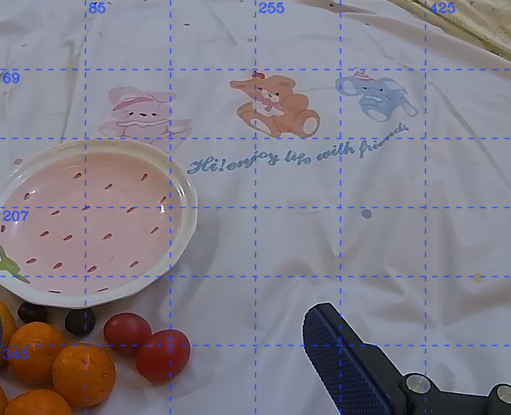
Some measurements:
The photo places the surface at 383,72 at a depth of 54.7 centimetres.
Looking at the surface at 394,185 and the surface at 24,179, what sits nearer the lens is the surface at 24,179.
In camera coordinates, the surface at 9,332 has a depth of 19.8 centimetres.
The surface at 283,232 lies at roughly 31.2 centimetres from the camera.
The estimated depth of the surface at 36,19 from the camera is 58.2 centimetres.
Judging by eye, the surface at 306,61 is 54.2 centimetres from the camera.
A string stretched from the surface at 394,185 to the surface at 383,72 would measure 27.8 centimetres.
